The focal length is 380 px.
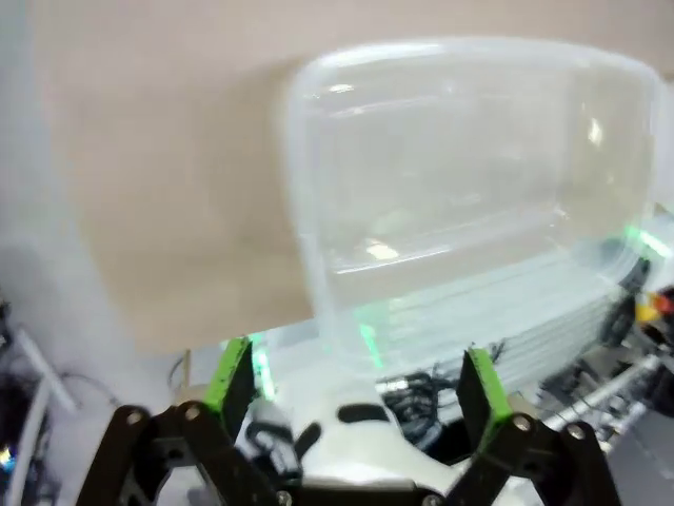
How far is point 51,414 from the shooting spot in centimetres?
131.4

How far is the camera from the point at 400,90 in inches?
10.73

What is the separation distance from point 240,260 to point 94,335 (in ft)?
4.207

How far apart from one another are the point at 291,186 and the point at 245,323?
0.130 metres

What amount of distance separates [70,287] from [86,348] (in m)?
0.284

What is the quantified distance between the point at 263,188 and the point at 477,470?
0.799 ft

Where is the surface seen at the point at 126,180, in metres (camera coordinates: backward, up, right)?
(-0.246, 0.057, -0.153)

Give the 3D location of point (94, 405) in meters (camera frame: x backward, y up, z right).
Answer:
(-1.375, -0.654, -1.083)

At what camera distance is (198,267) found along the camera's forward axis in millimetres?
293

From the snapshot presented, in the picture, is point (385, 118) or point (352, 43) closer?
point (352, 43)

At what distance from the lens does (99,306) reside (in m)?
1.176

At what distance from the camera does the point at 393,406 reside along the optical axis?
634 mm

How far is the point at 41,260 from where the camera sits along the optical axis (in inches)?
40.84

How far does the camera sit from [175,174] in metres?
0.256

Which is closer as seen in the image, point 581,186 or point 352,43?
point 352,43

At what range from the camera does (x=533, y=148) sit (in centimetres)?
32.8

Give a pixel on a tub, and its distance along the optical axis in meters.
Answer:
(463, 170), 0.318 meters

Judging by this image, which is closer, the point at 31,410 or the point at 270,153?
the point at 270,153
